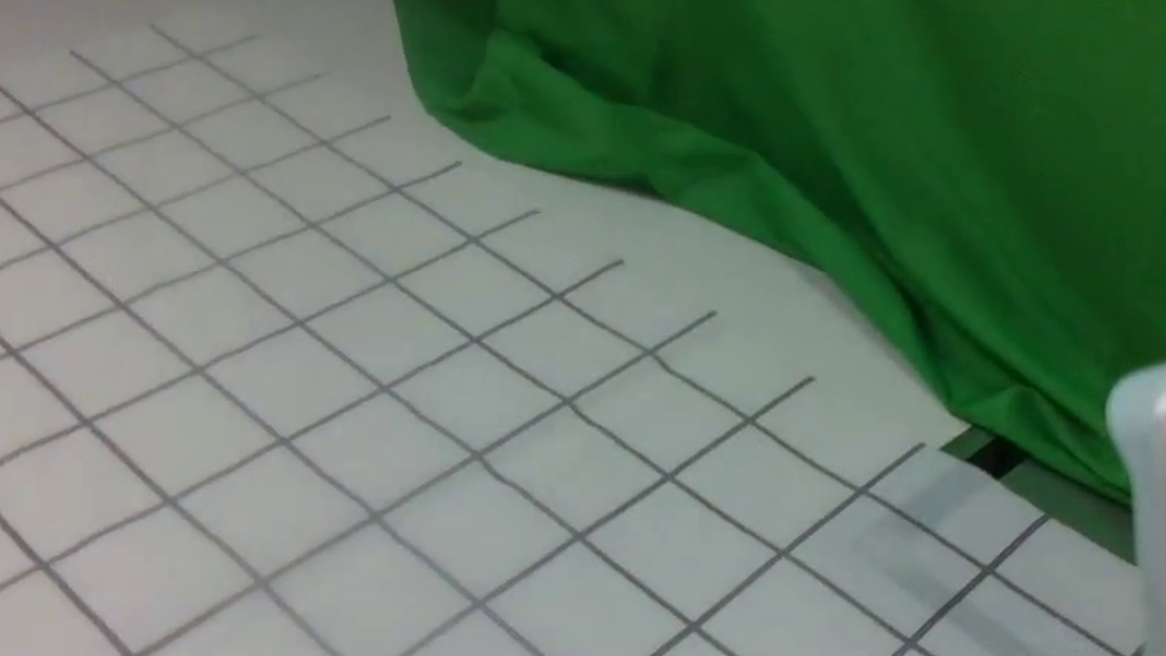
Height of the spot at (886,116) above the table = 6.4 cm
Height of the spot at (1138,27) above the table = 12.9 cm
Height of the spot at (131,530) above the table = 0.0 cm
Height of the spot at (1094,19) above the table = 12.5 cm
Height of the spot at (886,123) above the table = 6.2 cm
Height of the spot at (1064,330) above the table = 2.7 cm
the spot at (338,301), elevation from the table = 0.0 cm
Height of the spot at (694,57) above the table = 4.6 cm
